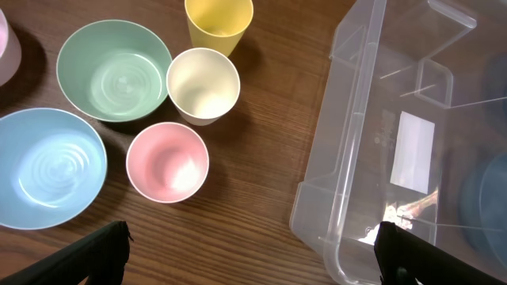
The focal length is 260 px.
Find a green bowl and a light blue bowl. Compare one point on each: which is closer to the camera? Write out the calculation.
Green bowl: pixel (115, 59), depth ≈ 32.6 cm
Light blue bowl: pixel (53, 161), depth ≈ 29.3 cm
Comparison: 29.3 < 32.6
Closer to the camera: light blue bowl
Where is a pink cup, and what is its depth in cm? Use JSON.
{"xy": [168, 158], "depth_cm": 31.8}
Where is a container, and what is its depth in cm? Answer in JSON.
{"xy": [410, 131], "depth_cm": 41.9}
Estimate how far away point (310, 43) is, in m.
0.406
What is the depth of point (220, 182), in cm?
33.7
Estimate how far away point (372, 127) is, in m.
0.404
